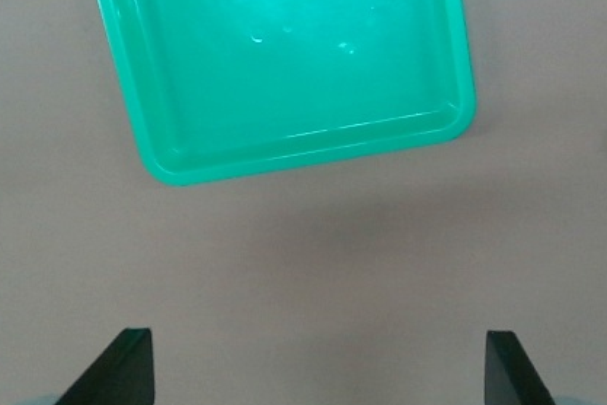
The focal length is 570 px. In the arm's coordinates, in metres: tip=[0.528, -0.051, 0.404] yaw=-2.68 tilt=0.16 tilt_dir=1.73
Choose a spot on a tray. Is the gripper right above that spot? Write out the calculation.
Tray: at (283, 10)
Going straight down, the gripper lands at: (365, 94)
Offset right in the image ≈ -0.079 m
Offset up in the image ≈ 0.083 m
Image right, in the arm's axes = (cos(yaw), sin(yaw)) = (cos(-2.68), sin(-2.68)) = (-0.895, -0.445)
Image up, in the arm's axes = (-sin(yaw), cos(yaw)) = (0.445, -0.895)
Move = offset right · image right + offset up · image up = -0.079 · (-0.895, -0.445) + 0.083 · (0.445, -0.895) = (0.108, -0.039) m
Goal = tip + move = (0.528, -0.051) + (0.108, -0.039) = (0.636, -0.090) m
Length of the move = √(0.108² + (-0.039)²) = 0.115 m
Lined up (within 0.02 m)? 0.115 ≥ 0.02, so no
